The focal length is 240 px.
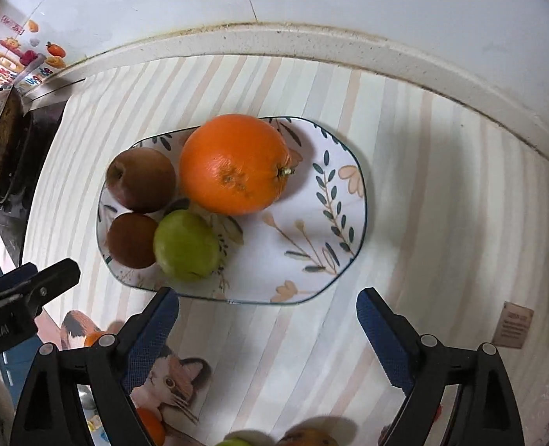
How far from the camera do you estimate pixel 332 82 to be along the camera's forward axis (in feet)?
0.741

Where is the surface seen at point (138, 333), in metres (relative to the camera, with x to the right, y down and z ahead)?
(-0.050, 0.041, 0.073)

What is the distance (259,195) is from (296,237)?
2.29 inches

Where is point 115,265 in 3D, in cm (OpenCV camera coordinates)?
(-16.7, 4.5, 21.2)

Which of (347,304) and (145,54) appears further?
(145,54)

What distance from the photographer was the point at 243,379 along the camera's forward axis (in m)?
0.197

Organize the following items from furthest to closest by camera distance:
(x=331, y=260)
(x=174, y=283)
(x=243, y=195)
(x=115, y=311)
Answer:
1. (x=115, y=311)
2. (x=174, y=283)
3. (x=331, y=260)
4. (x=243, y=195)

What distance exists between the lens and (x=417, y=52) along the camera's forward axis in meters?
0.171

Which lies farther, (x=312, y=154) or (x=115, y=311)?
(x=115, y=311)

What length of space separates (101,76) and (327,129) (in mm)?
448

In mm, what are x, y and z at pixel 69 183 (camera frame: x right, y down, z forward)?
(-334, -66, 286)

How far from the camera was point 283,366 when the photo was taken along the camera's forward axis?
0.193 metres

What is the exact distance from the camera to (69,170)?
291mm

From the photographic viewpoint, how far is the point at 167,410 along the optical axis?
203 mm

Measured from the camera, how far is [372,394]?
17.3 centimetres

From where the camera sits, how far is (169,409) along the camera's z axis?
0.203m

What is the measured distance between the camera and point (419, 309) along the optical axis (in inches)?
7.06

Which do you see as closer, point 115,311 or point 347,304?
point 347,304

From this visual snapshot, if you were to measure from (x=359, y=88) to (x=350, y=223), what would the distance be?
0.153m

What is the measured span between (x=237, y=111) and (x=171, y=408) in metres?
0.350

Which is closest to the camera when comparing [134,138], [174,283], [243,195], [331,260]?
[243,195]

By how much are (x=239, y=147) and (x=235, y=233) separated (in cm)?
8.9

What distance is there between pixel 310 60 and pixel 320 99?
0.201ft
